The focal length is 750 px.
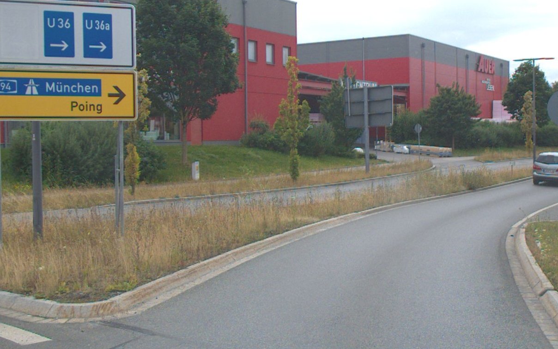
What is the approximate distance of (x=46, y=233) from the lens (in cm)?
1248

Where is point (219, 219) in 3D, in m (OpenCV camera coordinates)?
(-1.20, 0.87, 15.34)

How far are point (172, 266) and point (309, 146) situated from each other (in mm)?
42765

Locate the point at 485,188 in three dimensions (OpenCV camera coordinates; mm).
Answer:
(9269, 594, 33079)

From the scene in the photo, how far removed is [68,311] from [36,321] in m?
0.32

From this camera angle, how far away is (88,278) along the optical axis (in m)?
8.52

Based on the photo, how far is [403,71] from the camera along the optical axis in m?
78.8

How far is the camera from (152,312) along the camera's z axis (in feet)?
25.0

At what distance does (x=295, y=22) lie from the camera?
60.0 metres

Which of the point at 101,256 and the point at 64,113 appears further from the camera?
the point at 64,113

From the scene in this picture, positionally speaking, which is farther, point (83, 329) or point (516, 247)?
point (516, 247)

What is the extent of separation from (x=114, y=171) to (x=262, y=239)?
20219 millimetres

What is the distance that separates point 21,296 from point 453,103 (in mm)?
65428

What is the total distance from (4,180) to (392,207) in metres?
15.8

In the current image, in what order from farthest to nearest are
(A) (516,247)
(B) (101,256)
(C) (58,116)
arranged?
(A) (516,247) → (C) (58,116) → (B) (101,256)

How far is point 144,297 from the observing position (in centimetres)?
813

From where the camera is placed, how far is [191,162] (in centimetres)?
4217

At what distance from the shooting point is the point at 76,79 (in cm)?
1068

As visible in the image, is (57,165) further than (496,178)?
No

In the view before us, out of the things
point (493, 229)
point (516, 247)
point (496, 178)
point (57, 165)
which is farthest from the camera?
point (496, 178)

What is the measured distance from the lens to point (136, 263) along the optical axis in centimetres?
925

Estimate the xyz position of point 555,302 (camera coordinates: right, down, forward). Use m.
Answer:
(2.97, 1.31, 7.88)

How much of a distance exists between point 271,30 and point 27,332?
5218cm
